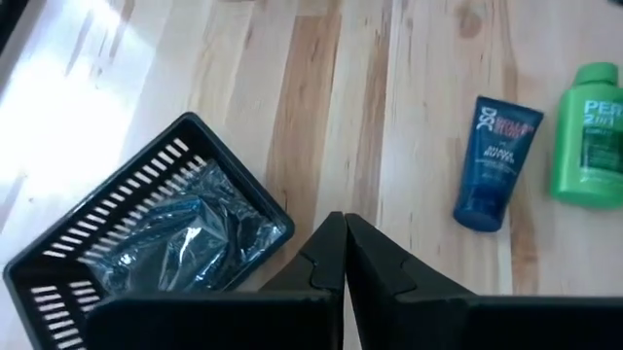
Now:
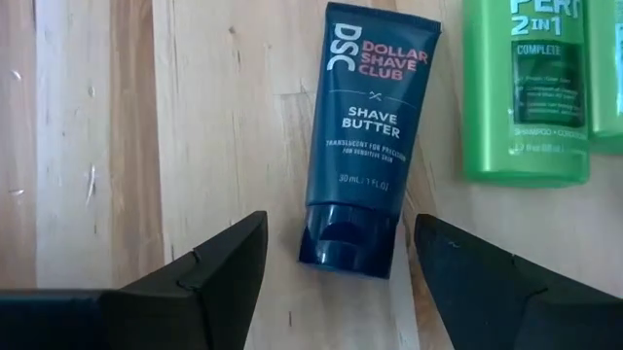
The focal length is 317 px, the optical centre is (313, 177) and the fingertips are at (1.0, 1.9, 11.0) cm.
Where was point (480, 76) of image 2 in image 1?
[563, 141]
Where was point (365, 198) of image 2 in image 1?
[493, 185]
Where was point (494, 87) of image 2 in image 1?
[571, 147]
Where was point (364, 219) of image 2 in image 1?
[491, 193]
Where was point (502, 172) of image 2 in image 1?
[573, 191]
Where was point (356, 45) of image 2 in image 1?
[493, 118]
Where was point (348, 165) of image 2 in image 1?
[486, 170]
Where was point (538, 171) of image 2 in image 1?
[594, 192]
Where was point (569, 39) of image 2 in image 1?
[618, 129]
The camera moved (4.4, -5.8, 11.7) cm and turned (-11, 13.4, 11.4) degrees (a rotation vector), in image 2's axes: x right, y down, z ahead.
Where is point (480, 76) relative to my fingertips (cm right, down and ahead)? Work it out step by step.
In image 1: (563, 141)
Lens distortion: small, but there's too little parallax to triangulate reliably
Depth by eye ≈ 10.6 cm
Right of the camera = (x - centre x) · depth / focal length = (480 - 313) · 10.6 / 317 = 5.6 cm
Down from the camera = (y - centre y) · depth / focal length = (76 - 177) · 10.6 / 317 = -3.4 cm
From the fingertips = (right, down, depth) - fingertips = (5.6, -3.4, 10.6) - (1.0, 1.9, 11.0) = (4.6, -5.3, -0.4) cm
Would closing now pinch that exact spot? no
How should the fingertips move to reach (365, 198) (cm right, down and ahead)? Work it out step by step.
In image 1: (493, 185)
Lens distortion: small
Corrected for the turn = (493, 185) rotated by (11, -13.4, -11.4) degrees = (401, 100)
Shift in y = 100 - 198 = -98 px
Pixels from centre = 100 - 177 = -77 px
Depth = (focal length · move down - pixels from centre · move ahead) / shift = (317 · (-5.8) - (-77) · 11.7) / (-98) = (-1838.6 - (-900.9)) / (-98) = -937.7 / (-98) = 9.6 cm
Right of the camera = (x - centre x) · depth / focal length = (365 - 313) · 9.6 / 317 = 1.6 cm
Down from the camera = (y - centre y) · depth / focal length = (198 - 177) · 9.6 / 317 = 0.6 cm
From the fingertips = (right, down, depth) - fingertips = (1.6, 0.6, 9.6) - (1.0, 1.9, 11.0) = (0.6, -1.3, -1.4) cm
Would closing now pinch that exact spot? maybe
